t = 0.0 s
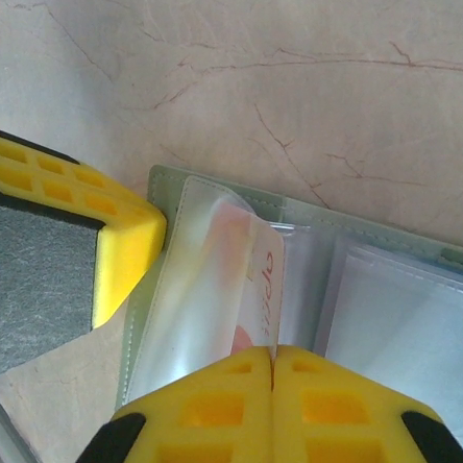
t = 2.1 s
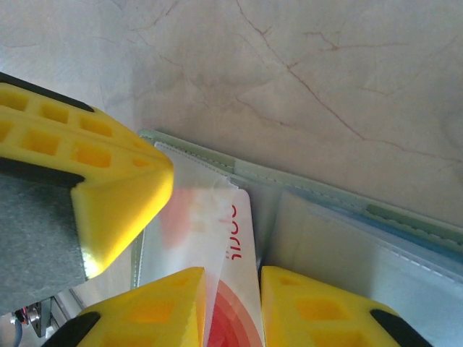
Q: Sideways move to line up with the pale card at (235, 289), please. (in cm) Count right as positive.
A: 0.1
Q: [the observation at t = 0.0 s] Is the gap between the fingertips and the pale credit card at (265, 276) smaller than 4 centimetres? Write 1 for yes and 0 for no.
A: 1
